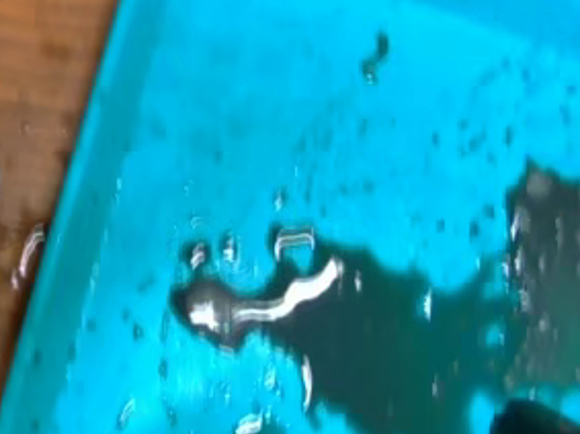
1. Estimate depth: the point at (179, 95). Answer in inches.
The camera is 8.3 in from the point at (179, 95).
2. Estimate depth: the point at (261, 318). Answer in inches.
The camera is 8.0 in from the point at (261, 318).
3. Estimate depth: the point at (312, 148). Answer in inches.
The camera is 8.7 in from the point at (312, 148).
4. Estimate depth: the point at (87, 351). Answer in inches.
The camera is 7.3 in from the point at (87, 351).
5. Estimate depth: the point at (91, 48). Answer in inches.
The camera is 8.2 in from the point at (91, 48).
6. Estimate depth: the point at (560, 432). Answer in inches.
The camera is 3.5 in from the point at (560, 432).
